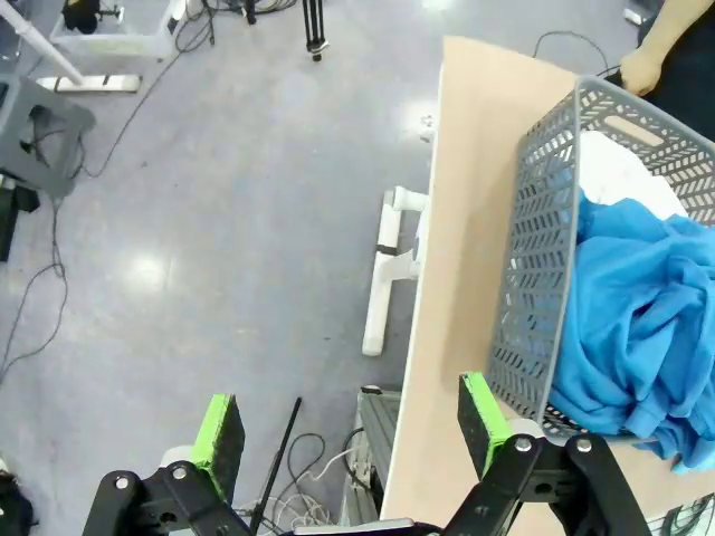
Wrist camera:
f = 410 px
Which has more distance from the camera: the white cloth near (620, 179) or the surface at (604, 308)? white cloth near (620, 179)
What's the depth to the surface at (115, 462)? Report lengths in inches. 46.3
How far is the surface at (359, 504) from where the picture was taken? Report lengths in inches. 39.7
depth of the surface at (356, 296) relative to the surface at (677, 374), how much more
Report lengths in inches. 40.8
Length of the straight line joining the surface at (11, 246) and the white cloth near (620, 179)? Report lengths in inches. 70.8
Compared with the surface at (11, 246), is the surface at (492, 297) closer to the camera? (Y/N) Y
